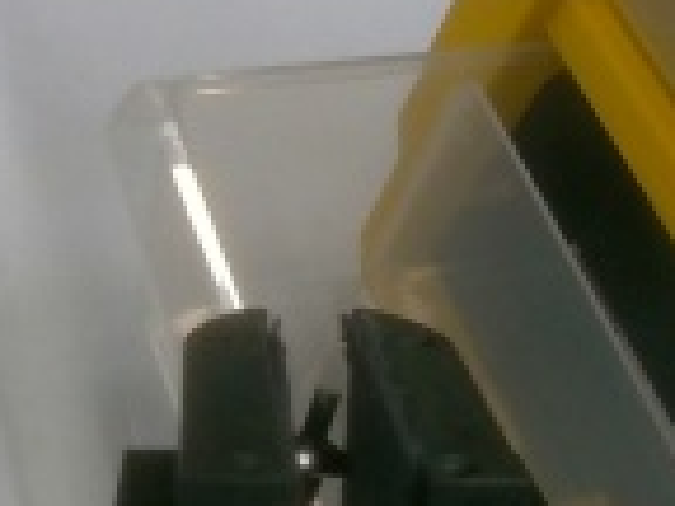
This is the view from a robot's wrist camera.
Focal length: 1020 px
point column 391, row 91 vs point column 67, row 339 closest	point column 391, row 91
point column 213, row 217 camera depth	0.179 metres
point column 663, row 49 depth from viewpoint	0.209 metres
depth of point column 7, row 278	0.277 metres
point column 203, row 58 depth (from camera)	0.349 metres
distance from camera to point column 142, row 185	0.187 metres
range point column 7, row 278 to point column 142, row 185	0.108 metres
